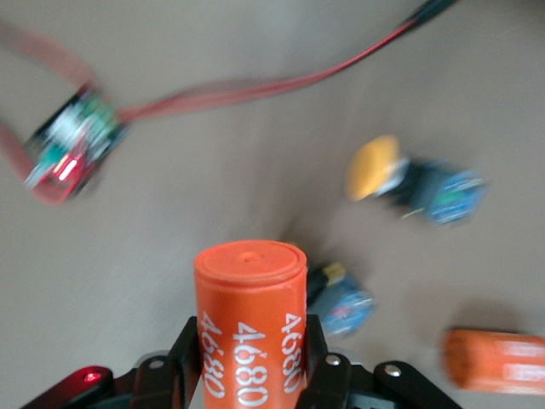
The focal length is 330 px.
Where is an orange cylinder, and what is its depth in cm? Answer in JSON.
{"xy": [250, 281], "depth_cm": 11.7}
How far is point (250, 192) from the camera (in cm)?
23.2
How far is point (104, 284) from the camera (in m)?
0.242
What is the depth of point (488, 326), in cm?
28.3
